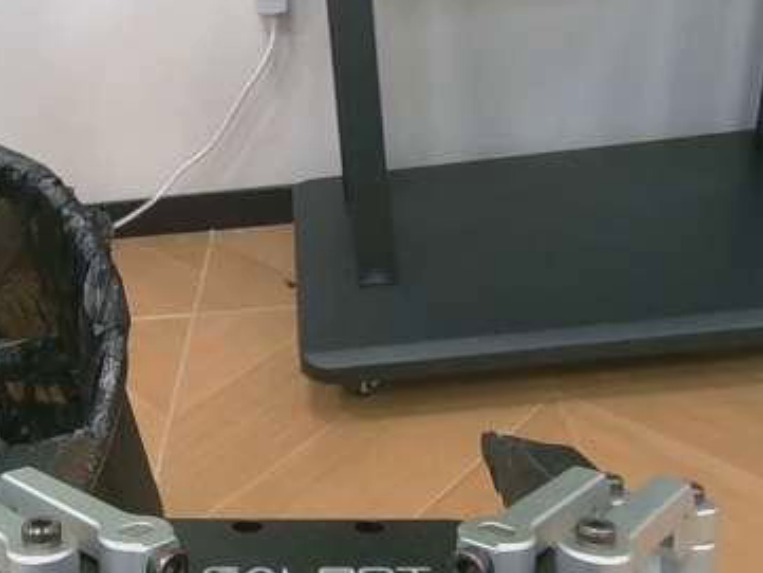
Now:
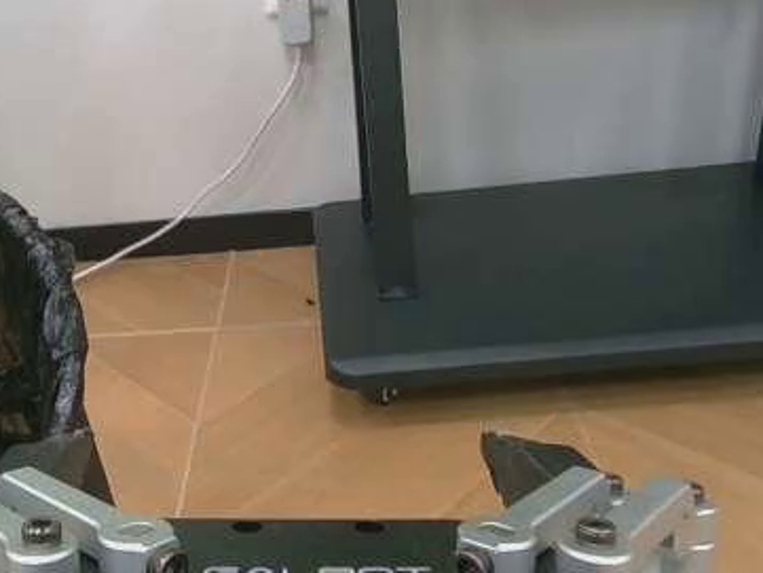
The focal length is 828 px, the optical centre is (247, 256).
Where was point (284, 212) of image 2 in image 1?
[263, 190]
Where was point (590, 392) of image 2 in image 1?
[579, 380]
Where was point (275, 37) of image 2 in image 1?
[250, 6]
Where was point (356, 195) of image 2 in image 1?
[336, 171]
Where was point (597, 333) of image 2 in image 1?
[584, 320]
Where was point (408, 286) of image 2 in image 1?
[389, 272]
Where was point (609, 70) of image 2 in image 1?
[602, 36]
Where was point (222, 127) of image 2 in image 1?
[198, 103]
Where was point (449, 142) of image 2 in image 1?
[434, 115]
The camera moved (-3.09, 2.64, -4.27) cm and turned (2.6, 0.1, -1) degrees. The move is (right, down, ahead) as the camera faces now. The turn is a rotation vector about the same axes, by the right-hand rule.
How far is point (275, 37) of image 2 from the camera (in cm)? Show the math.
In image 1: (250, 6)
Lens distortion: small
Corrected for the turn = (250, 6) rotated by (-2.6, -0.1, 1) degrees = (253, 47)
Shift in x = 253 − 275 = -22 px
Pixels from centre = 253 − 247 = 6 px
Depth = (focal length × move right − pixels from centre × move ahead) / shift = (828 × (-3.09) − 6 × (-4.27)) / (-22) = (-2558.52 − (-25.62)) / (-22) = -2532.9 / (-22) = 115.1 cm
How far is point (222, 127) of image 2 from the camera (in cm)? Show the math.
In image 1: (198, 103)
Lens distortion: small
Corrected for the turn = (198, 103) rotated by (-2.6, -0.1, 1) degrees = (199, 141)
Shift in x = 199 − 222 = -23 px
Pixels from centre = 199 − 247 = -48 px
Depth = (focal length × move right − pixels from centre × move ahead) / shift = (828 × (-3.09) − (-48) × (-4.27)) / (-23) = (-2558.52 − 204.96) / (-23) = -2763.48 / (-23) = 120.2 cm
